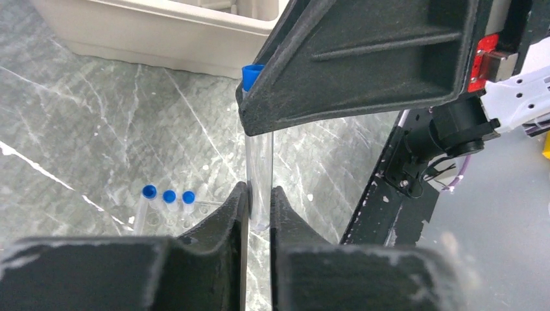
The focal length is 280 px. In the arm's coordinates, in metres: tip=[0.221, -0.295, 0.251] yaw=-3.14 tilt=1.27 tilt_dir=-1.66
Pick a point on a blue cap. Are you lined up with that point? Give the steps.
Blue cap: pixel (253, 69)
Where the gripper would land if lowered straight down: (262, 190)
Offset right in the picture ≈ -0.019 m
Offset up in the picture ≈ 0.035 m
Picture right, in the arm's axes = (cos(yaw), sin(yaw)) = (cos(-3.14), sin(-3.14)) = (-1.000, -0.002)
Picture up, in the arm's axes = (-sin(yaw), cos(yaw)) = (0.002, -1.000)
Move = offset right × picture right + offset up × picture up = -0.019 × (-1.000, -0.002) + 0.035 × (0.002, -1.000) = (0.019, -0.035) m
Target = tip + move = (0.221, -0.295) + (0.019, -0.035) = (0.240, -0.330) m
Length of the move = √(0.019² + (-0.035)²) = 0.040 m
Lined up (within 0.02 m)? 0.040 ≥ 0.02, so no
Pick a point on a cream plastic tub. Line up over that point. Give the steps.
Cream plastic tub: pixel (174, 35)
Where the gripper would land if lowered straight down: (262, 190)
Offset right in the picture ≈ -0.077 m
Offset up in the picture ≈ 0.213 m
Picture right, in the arm's axes = (cos(yaw), sin(yaw)) = (cos(-3.14), sin(-3.14)) = (-1.000, -0.002)
Picture up, in the arm's axes = (-sin(yaw), cos(yaw)) = (0.002, -1.000)
Move = offset right × picture right + offset up × picture up = -0.077 × (-1.000, -0.002) + 0.213 × (0.002, -1.000) = (0.077, -0.213) m
Target = tip + move = (0.221, -0.295) + (0.077, -0.213) = (0.298, -0.508) m
Length of the move = √(0.077² + (-0.213)²) = 0.226 m
Already lined up (within 0.02 m)? 0.226 ≥ 0.02, so no
